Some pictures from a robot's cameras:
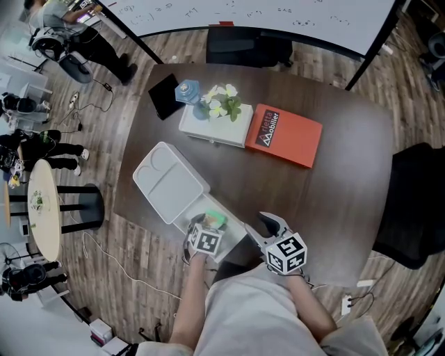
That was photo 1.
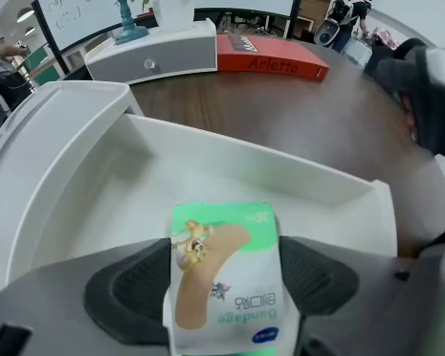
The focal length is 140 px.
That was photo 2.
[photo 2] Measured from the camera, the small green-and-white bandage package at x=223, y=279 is 80 mm away.
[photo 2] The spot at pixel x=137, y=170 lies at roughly 127 mm from the camera.
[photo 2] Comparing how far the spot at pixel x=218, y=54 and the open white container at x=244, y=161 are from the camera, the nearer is the open white container at x=244, y=161.
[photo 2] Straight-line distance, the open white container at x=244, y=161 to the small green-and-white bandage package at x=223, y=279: 77 mm.
